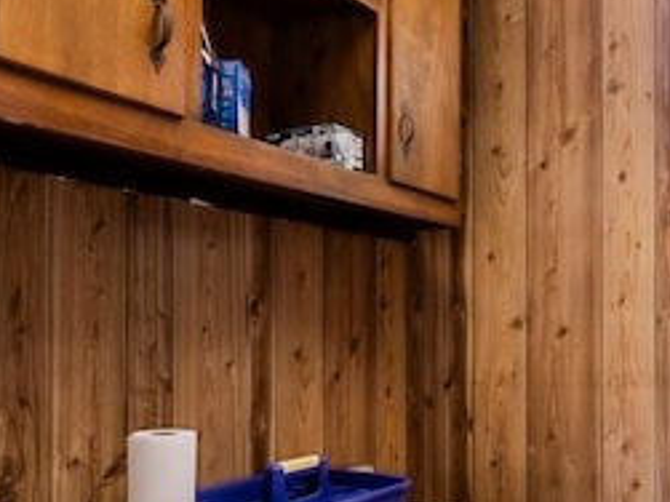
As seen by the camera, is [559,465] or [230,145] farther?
[559,465]

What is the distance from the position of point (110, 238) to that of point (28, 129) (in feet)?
1.44

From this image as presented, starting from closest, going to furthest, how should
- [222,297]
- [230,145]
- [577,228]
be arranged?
[230,145] < [222,297] < [577,228]

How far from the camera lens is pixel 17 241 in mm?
1578

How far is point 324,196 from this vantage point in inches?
70.2

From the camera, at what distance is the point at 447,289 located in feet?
8.29

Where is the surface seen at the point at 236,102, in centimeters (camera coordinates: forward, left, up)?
(173, 19, 30)

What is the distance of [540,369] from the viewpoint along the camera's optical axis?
2326mm

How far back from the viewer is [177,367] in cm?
183

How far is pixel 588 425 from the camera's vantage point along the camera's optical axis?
2213mm

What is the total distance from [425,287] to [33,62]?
5.04ft

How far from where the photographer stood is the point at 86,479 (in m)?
1.64

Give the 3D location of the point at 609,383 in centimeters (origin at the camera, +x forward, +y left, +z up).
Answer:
(219, -79, -38)

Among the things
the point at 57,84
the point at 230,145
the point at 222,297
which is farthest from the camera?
the point at 222,297

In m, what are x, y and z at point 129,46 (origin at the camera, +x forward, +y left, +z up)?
(1.40, 0.32, 0.32)

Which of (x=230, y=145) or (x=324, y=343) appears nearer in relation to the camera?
(x=230, y=145)

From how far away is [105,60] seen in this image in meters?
1.36

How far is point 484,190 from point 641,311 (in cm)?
63

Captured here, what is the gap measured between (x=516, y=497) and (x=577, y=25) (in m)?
1.42

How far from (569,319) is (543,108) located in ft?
2.11

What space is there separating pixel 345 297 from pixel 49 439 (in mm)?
965

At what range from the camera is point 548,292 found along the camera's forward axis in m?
2.34
